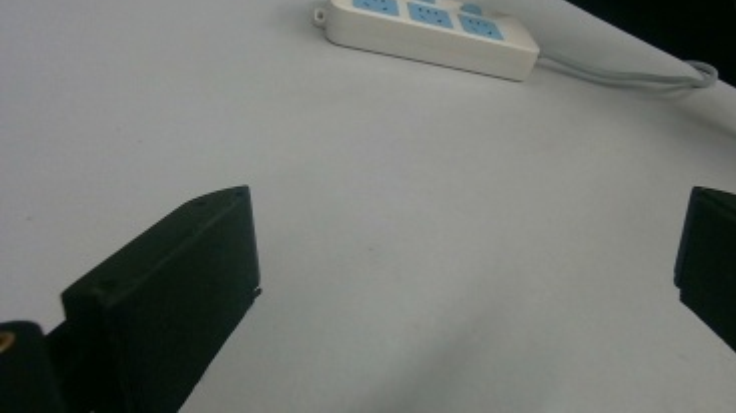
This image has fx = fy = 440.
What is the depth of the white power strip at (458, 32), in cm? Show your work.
Physical span ≈ 16.2 cm
Edge pixels: (328, 6), (538, 49)
Span in pixels = √((538 − 328)² + (49 − 6)²) = 214 px
Depth = focal length × physical span / span in pixels = 440 × 16.2 / 214 = 33.3 cm
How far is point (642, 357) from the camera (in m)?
0.192
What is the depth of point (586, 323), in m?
0.197
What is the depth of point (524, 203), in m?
0.245
